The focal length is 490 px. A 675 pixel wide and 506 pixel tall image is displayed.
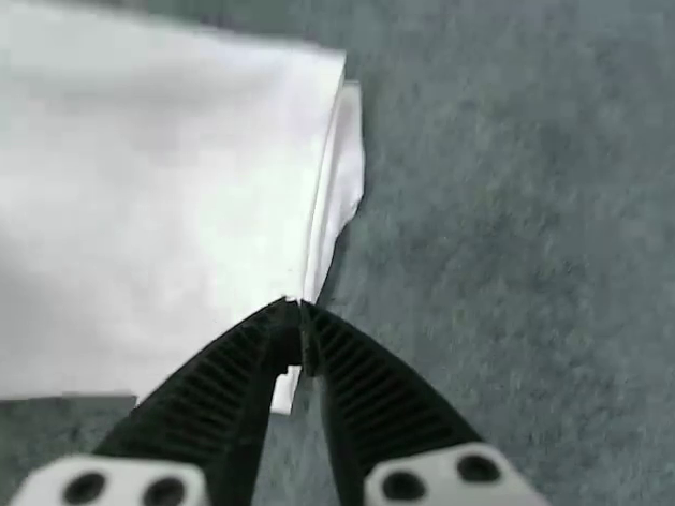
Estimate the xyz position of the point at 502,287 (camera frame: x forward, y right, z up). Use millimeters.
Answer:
(241, 81, -17)

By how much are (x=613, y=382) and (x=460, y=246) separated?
10.9 cm

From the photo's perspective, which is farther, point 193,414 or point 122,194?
point 122,194

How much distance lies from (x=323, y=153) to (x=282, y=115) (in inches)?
0.98

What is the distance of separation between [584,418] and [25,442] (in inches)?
10.09

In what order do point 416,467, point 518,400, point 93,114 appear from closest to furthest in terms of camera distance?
point 416,467, point 93,114, point 518,400

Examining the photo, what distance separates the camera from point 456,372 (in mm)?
235

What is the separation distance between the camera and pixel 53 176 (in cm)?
19.7

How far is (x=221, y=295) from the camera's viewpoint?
0.690 feet

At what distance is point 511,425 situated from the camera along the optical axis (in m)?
0.241

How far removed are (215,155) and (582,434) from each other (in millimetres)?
225

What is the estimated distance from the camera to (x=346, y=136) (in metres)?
0.219

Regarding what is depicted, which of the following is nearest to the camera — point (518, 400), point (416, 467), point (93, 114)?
point (416, 467)

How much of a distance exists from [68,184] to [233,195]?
0.066m

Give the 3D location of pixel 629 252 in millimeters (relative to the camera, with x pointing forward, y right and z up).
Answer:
(258, 152, 0)

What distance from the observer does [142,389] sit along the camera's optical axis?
204 mm

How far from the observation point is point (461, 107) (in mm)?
237

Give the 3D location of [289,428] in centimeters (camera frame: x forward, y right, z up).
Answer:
(21.8, -2.1, -7.8)

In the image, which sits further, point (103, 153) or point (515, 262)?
point (515, 262)

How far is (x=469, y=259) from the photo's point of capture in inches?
9.35

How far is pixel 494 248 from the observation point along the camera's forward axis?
24.0cm

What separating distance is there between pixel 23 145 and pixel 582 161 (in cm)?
25.8

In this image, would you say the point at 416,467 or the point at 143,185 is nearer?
the point at 416,467
